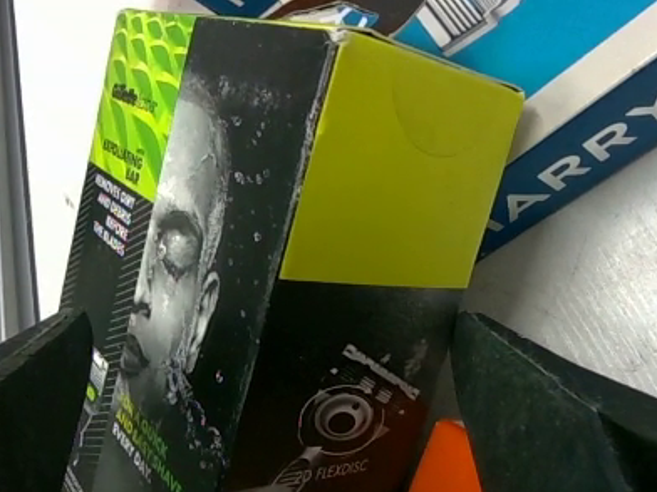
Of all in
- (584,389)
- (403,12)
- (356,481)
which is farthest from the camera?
(403,12)

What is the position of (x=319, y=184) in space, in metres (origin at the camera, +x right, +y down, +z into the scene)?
(-0.002, -0.010, 0.111)

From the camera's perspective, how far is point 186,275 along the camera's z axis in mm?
134

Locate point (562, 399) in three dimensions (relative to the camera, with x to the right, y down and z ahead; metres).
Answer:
(0.032, 0.021, 0.094)

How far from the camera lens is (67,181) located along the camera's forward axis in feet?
1.12

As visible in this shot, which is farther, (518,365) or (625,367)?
(625,367)

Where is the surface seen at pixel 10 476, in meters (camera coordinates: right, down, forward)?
(-0.051, 0.037, 0.103)

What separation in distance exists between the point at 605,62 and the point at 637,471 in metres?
0.09

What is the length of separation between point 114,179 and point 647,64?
0.12 meters

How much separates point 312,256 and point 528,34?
78 mm

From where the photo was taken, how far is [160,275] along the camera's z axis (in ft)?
0.47

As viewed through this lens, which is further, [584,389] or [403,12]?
[403,12]

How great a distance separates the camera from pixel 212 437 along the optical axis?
123mm

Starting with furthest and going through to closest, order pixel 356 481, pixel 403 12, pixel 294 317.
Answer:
pixel 403 12 → pixel 356 481 → pixel 294 317

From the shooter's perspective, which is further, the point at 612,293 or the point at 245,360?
the point at 612,293

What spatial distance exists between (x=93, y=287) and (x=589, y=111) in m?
0.12

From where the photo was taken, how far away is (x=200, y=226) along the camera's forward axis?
131 mm

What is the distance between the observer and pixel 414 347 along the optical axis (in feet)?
0.46

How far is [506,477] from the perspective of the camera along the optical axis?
11.7 centimetres

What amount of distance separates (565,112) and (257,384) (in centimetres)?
8.5

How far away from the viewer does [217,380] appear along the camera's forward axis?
0.12 meters

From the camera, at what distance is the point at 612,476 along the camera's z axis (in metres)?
0.08

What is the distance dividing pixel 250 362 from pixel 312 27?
5.9 centimetres
